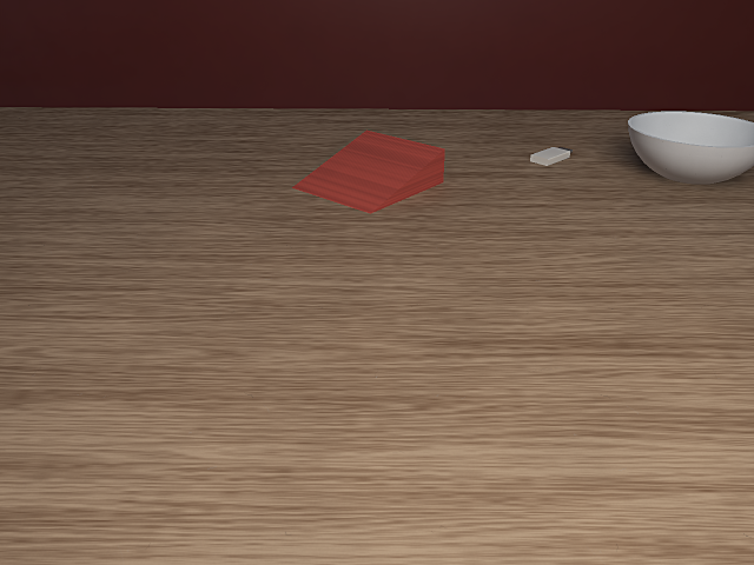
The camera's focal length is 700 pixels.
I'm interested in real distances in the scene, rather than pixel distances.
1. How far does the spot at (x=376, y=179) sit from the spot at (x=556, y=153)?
198 millimetres
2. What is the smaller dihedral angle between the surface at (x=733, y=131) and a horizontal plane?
69°
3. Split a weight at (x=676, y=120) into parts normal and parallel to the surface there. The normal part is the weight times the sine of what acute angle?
17°
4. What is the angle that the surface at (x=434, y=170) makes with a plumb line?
0°
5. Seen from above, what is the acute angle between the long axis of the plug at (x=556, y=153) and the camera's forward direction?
46°
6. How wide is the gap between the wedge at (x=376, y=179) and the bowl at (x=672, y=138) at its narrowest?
170 millimetres
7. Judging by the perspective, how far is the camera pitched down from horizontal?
28°
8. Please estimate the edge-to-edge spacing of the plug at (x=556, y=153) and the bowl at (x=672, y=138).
58 millimetres
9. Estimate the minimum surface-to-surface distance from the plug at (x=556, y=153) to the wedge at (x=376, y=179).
109 millimetres
